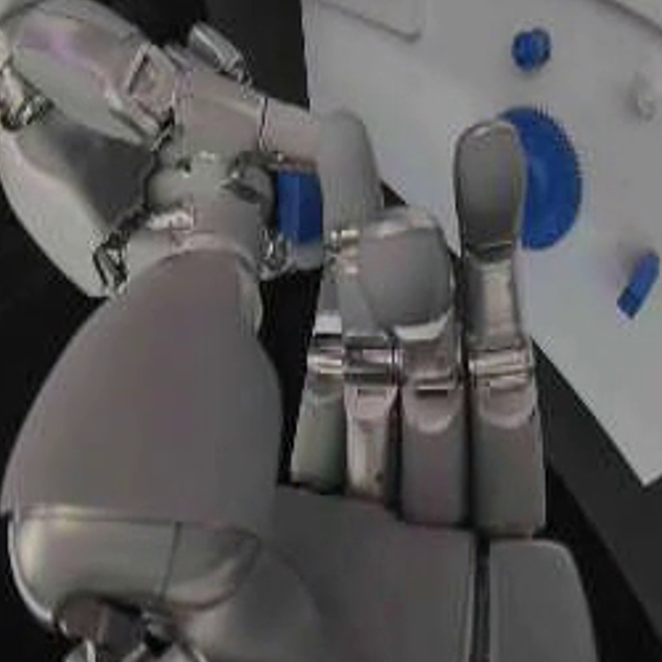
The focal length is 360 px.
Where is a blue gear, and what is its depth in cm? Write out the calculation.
Pixel: (554, 191)
Endpoints: (537, 110), (556, 241)
Size in pixels = √((556 - 537)² + (241 - 110)²) = 132 px
True size ≈ 5.1 cm
Distance = focal length × true size / size in pixels = 360 × 5.1 / 132 = 13.9 cm
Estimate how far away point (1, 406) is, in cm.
71.9
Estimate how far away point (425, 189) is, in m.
0.24
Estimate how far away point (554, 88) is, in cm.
12.7
